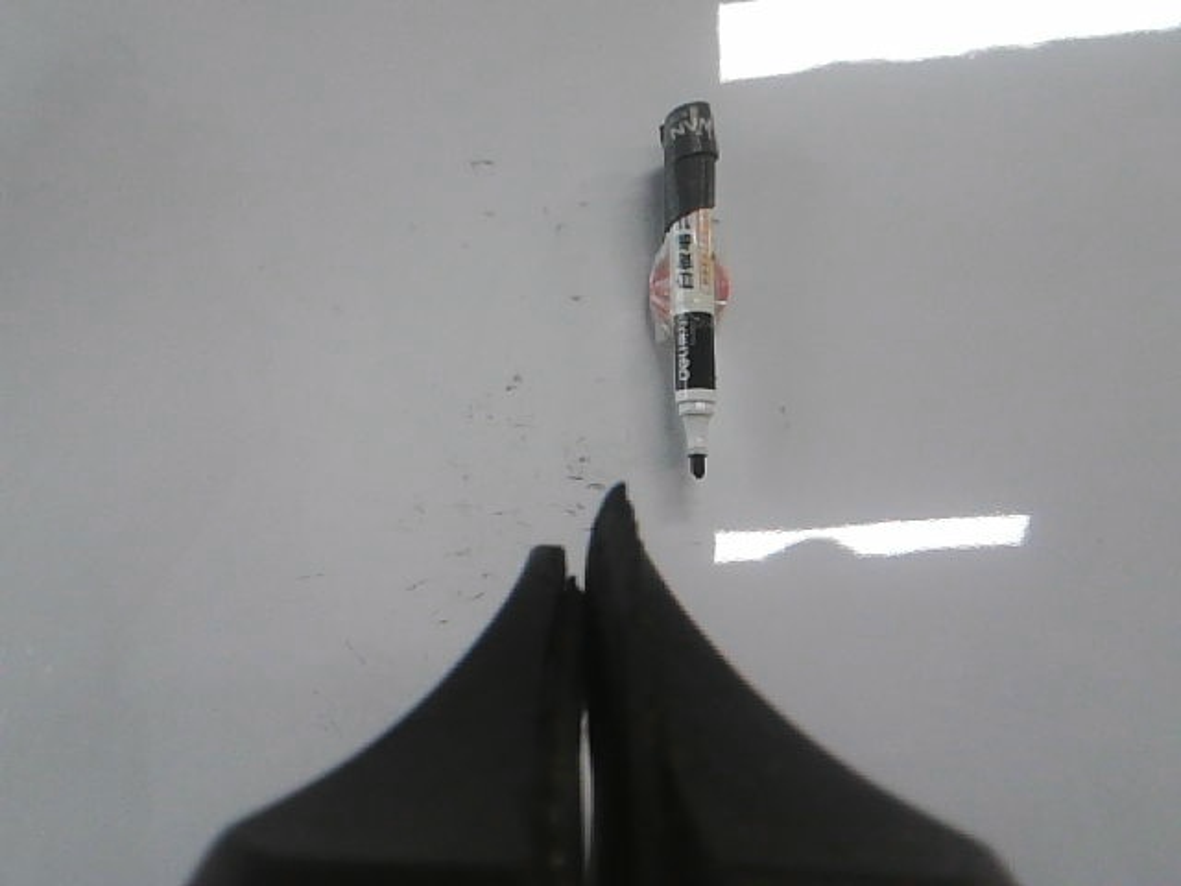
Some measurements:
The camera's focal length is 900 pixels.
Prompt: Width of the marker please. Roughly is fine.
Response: 16 mm

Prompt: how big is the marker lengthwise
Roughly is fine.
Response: 139 mm

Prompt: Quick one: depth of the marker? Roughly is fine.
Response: 337 mm

